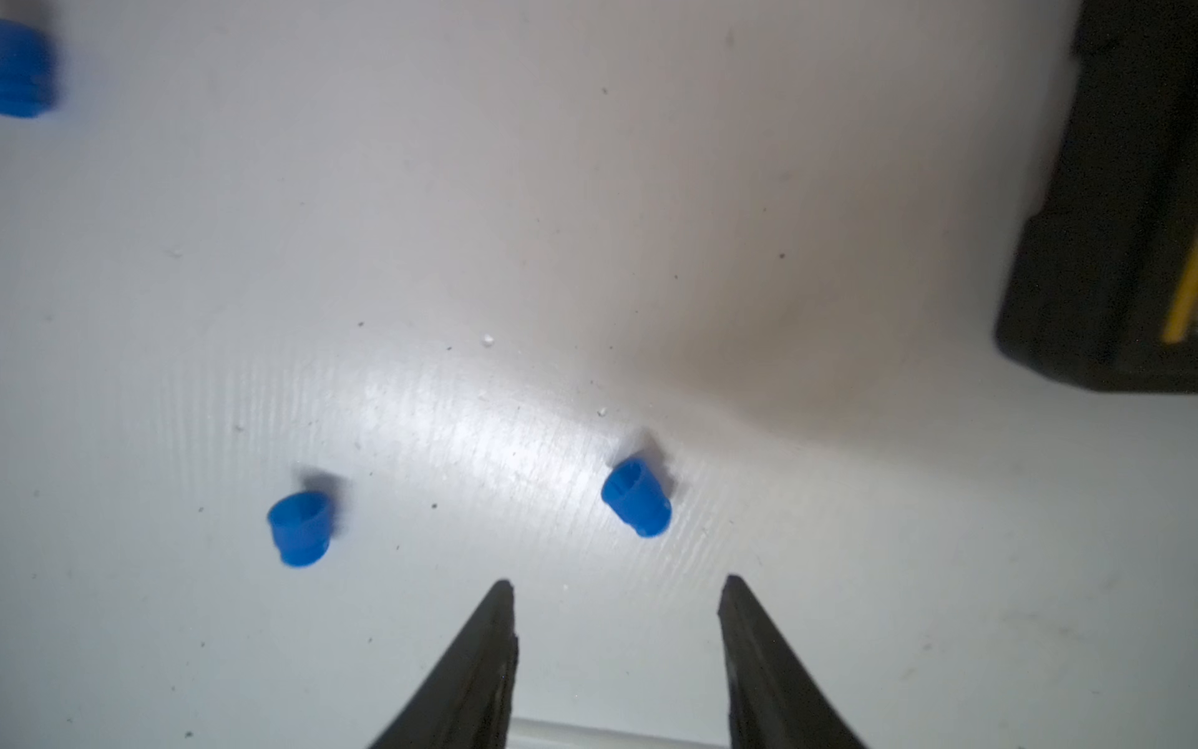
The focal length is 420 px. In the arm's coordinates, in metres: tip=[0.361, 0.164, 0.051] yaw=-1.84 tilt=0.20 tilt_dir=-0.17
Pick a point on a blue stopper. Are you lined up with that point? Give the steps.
Blue stopper: pixel (634, 495)
Where the gripper would land: (613, 511)
Error right in the image ≈ 0.007 m
Error up in the image ≈ 0.006 m
Image right, in the arm's axes = (cos(yaw), sin(yaw)) = (cos(-1.84), sin(-1.84)) = (-0.266, -0.964)
Image up, in the arm's axes = (-sin(yaw), cos(yaw)) = (0.964, -0.266)
Move = error right * image right + error up * image up = 0.007 * (-0.266, -0.964) + 0.006 * (0.964, -0.266) = (0.004, -0.008) m
Goal = tip + move = (0.361, 0.164) + (0.004, -0.008) = (0.365, 0.156) m
Distance to move = sqrt(0.004^2 + (-0.008)^2) = 0.009 m
Lined up (within 0.02 m)? 0.009 < 0.02, so yes
